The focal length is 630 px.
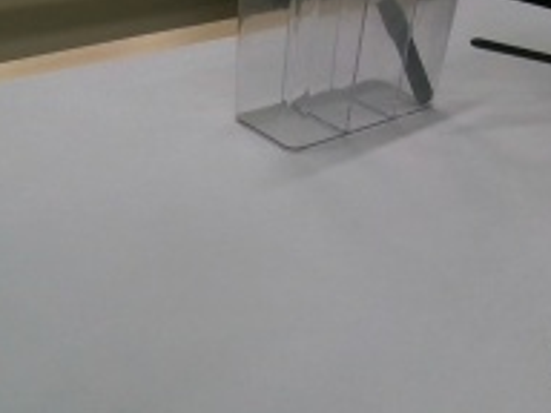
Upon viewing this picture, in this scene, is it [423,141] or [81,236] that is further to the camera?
[423,141]

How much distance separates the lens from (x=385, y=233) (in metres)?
0.30

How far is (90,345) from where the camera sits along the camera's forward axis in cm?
21.9

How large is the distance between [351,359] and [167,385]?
0.218 ft

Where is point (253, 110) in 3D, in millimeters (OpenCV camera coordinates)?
(-14, -57, 374)

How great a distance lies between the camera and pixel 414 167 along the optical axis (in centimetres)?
35.5

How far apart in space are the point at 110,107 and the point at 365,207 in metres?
0.18

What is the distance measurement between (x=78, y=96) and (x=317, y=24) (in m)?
0.17

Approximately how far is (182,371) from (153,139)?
0.595 ft

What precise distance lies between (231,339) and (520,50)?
0.40m

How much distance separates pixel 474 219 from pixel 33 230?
0.21 meters

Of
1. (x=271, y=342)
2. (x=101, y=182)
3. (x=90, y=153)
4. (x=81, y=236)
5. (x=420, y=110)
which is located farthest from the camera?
(x=420, y=110)

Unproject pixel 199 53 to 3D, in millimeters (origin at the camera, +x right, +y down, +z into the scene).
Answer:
(-61, -121, 493)

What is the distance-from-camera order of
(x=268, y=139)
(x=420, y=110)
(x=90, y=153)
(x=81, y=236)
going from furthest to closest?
(x=420, y=110)
(x=268, y=139)
(x=90, y=153)
(x=81, y=236)

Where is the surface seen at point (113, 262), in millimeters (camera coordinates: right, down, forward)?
(-70, 24, 262)

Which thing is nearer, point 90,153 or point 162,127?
point 90,153

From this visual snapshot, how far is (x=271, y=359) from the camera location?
0.22 meters

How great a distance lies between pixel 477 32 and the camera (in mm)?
572

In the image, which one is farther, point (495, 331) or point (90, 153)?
point (90, 153)

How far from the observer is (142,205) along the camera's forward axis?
0.30m

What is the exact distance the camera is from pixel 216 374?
213 mm

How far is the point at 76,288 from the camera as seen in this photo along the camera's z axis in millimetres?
245

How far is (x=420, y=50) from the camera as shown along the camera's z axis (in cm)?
38.9
